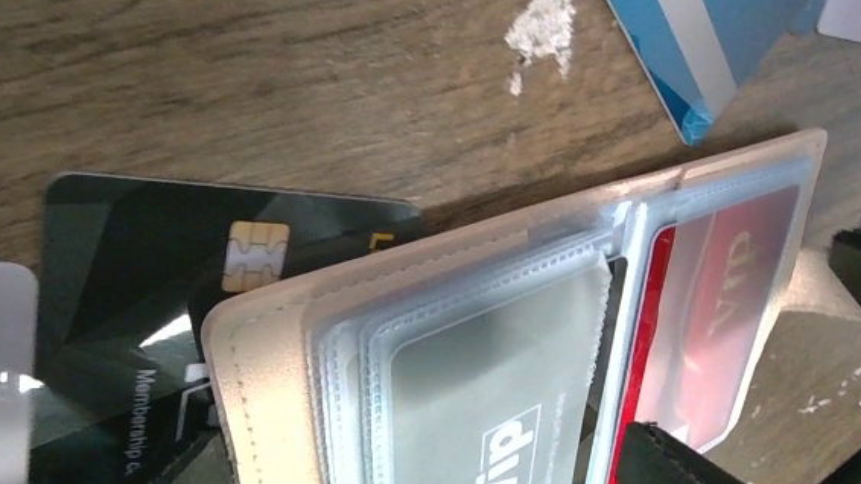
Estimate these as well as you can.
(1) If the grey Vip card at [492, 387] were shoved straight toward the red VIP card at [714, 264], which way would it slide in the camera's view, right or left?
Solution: Right.
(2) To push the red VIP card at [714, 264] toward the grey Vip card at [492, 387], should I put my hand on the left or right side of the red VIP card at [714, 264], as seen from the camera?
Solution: Right.
